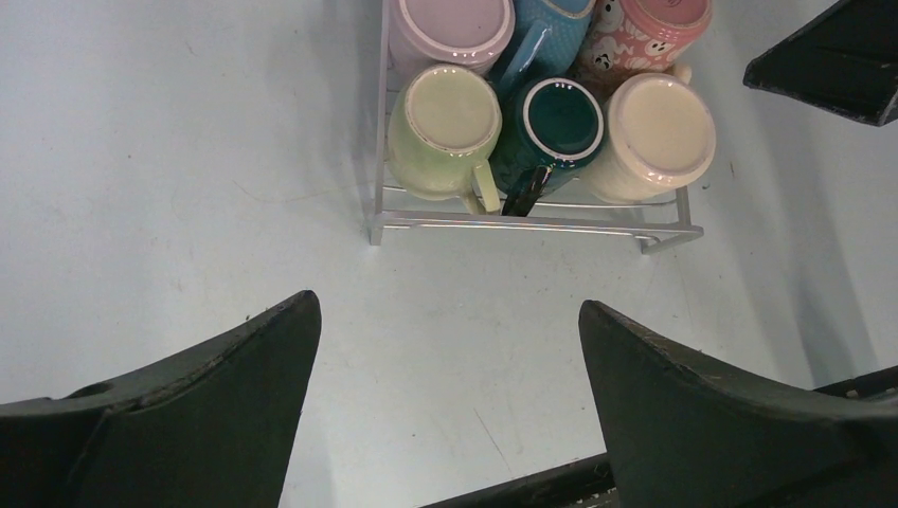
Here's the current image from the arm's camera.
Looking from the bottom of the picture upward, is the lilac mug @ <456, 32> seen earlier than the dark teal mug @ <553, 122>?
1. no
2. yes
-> 1
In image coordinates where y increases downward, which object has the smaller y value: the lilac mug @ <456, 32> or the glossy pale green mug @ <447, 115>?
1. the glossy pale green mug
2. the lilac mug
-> 2
